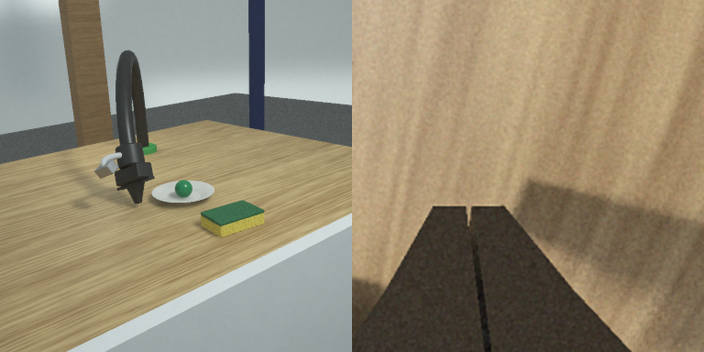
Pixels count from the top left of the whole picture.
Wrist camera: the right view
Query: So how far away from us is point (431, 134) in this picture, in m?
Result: Approximately 0.105 m.
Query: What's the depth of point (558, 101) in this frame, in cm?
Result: That's 9.6 cm.
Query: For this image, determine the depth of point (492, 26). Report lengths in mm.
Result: Depth: 93 mm.
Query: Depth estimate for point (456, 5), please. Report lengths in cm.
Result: 9.3 cm, roughly.
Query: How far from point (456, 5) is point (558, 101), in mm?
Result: 27 mm
